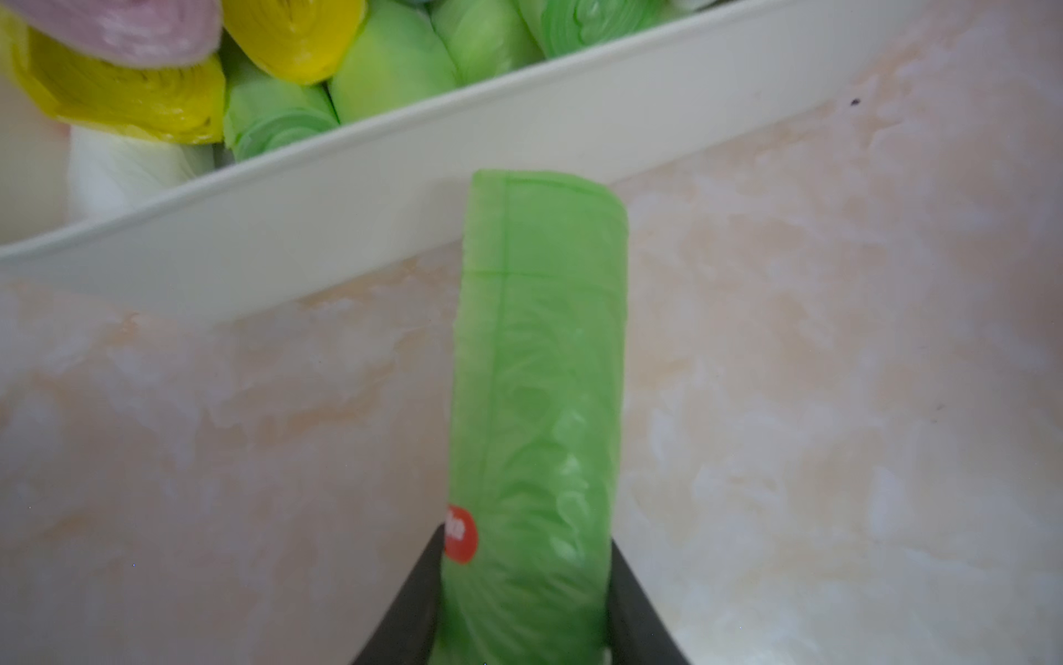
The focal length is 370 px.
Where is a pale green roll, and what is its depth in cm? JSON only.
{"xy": [396, 67], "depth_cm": 13.3}
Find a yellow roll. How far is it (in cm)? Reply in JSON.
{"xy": [293, 35], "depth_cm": 12.7}
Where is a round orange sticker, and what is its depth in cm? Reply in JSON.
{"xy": [459, 527], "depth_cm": 7.1}
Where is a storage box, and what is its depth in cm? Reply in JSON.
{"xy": [308, 215], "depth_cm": 11.2}
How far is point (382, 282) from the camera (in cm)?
16.3
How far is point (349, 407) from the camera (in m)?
0.149
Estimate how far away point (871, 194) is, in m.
0.171
